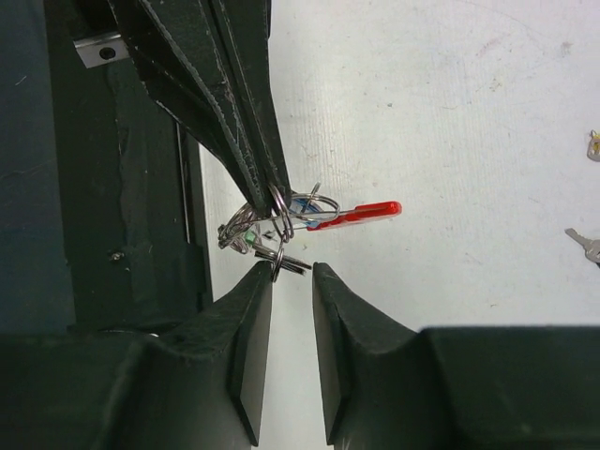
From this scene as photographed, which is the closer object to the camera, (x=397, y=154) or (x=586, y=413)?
(x=586, y=413)

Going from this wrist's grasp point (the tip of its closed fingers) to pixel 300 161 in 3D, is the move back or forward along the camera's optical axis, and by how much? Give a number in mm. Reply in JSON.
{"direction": "forward", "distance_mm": 269}

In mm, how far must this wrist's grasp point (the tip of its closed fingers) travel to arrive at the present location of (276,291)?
268

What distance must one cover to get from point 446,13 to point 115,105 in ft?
1.307

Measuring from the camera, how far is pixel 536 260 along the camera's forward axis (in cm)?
42.0

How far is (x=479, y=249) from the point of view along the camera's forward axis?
0.418m

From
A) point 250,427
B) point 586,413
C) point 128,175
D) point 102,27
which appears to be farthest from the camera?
point 128,175

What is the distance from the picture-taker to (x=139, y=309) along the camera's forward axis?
40.6 cm

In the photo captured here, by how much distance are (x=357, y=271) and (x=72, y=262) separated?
317 mm

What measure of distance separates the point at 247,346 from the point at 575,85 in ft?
1.724

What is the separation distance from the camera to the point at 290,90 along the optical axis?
421 mm

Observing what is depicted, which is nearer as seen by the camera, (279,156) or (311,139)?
(279,156)

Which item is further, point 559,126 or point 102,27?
point 559,126

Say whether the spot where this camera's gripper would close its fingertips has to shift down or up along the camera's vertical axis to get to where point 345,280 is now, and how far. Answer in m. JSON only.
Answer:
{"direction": "down", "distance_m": 0.045}

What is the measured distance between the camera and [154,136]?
416mm

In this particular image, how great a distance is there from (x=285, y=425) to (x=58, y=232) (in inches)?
13.02

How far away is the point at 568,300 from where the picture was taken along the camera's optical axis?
0.418m

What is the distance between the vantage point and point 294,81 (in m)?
0.422

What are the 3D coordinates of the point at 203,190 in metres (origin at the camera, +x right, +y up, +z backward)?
(-0.106, 0.037, -0.415)

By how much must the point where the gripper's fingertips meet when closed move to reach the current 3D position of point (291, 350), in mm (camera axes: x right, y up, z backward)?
(-5, -121, -259)

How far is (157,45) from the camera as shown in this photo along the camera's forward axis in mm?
133

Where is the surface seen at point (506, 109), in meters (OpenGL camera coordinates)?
(0.243, 0.134, -0.426)

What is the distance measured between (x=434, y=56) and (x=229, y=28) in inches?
15.46

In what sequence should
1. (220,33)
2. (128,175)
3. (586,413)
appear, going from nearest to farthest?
(586,413), (220,33), (128,175)

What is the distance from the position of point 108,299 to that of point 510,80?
0.524 metres

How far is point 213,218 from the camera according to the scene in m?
0.413

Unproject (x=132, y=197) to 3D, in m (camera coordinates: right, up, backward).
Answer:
(-0.185, 0.030, -0.412)
